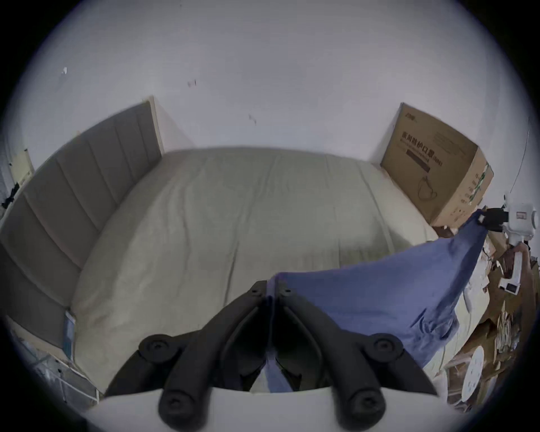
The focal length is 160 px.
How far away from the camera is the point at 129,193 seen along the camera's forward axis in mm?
538

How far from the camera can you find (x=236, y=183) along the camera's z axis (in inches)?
23.69

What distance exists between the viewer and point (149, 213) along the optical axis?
46.2cm

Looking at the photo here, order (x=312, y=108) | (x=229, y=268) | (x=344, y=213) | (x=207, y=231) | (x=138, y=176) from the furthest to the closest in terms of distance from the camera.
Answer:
(x=312, y=108) > (x=138, y=176) > (x=344, y=213) > (x=207, y=231) > (x=229, y=268)

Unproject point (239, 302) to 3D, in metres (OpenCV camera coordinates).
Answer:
(-0.017, 0.049, 0.082)

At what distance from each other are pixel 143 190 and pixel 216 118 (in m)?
0.536

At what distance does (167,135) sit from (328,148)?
1.002m

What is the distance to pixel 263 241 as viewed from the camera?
428mm

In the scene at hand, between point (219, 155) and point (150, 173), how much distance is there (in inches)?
14.94

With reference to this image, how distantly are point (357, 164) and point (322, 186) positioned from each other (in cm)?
43.7

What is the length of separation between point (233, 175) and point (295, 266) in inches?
17.60

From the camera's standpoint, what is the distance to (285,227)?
0.469 metres

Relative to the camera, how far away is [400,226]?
0.512m

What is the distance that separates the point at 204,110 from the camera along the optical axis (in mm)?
703

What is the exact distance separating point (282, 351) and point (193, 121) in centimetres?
101.1

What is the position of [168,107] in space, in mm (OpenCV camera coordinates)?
(-578, -622, 650)

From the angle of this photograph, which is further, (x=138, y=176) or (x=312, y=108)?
(x=312, y=108)

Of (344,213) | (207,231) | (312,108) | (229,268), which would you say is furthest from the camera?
(312,108)

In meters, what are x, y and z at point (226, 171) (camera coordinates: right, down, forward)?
(-0.189, -0.196, 0.663)

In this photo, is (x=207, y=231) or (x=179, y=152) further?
(x=179, y=152)

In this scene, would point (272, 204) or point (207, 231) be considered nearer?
point (207, 231)

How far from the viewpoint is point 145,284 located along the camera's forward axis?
299mm

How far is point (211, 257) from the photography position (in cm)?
38.0
